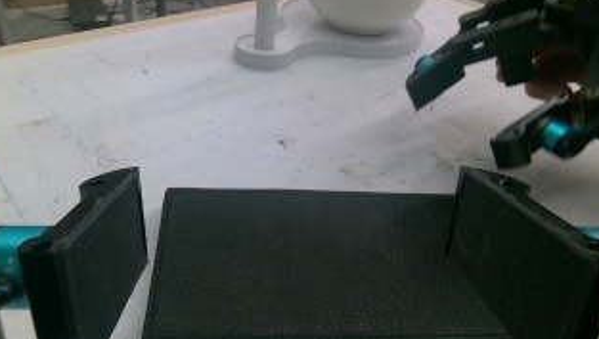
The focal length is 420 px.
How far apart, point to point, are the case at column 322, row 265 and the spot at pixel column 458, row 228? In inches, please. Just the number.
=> 3.8
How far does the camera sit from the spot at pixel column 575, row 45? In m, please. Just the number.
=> 0.244
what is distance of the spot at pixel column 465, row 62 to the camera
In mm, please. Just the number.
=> 281
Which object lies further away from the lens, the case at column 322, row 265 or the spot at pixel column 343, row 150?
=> spot at pixel column 343, row 150
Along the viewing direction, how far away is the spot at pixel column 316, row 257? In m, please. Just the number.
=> 0.200
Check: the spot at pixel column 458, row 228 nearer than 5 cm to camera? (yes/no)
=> no
